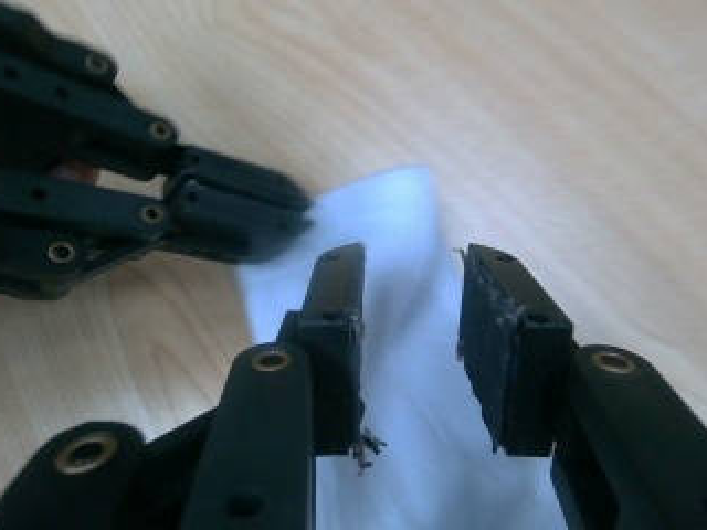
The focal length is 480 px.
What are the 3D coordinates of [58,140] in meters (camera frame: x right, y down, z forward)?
(-0.078, -0.033, 0.128)

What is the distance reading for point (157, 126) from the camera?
135 millimetres

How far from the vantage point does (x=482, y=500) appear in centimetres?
13.1

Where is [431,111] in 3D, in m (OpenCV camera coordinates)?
(0.032, -0.062, 0.193)

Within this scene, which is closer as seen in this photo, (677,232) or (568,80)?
(677,232)

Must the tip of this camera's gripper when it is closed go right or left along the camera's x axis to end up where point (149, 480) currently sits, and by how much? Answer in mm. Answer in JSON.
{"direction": "left", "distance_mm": 36}

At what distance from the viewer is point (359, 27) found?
0.218 meters

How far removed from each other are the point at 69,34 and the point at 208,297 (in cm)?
16.8

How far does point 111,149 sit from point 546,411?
0.127m

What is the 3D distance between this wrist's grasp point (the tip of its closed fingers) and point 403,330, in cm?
3.7

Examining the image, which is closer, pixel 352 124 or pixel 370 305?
pixel 370 305

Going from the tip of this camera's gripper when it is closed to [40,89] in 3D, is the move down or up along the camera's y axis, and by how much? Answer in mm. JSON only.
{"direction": "up", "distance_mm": 50}

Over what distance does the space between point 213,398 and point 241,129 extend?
10.9 cm

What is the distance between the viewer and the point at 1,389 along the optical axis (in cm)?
16.6

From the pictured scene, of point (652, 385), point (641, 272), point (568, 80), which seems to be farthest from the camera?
point (568, 80)

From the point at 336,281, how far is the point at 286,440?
0.036 metres

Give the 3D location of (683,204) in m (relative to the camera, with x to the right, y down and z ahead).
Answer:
(0.115, -0.021, 0.163)

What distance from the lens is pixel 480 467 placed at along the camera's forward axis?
134 mm

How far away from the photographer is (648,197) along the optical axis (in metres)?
0.166

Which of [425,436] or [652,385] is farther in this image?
[425,436]

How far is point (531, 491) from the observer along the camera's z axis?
0.390 ft

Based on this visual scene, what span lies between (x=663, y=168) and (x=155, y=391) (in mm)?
193

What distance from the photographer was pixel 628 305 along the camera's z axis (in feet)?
0.497

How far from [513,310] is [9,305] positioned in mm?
184

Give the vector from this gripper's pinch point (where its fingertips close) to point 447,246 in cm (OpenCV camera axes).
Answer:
(2.1, -1.3, 5.4)

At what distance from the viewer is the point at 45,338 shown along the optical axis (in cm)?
17.1

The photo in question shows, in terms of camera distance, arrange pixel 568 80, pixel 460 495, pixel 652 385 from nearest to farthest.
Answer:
pixel 652 385 → pixel 460 495 → pixel 568 80
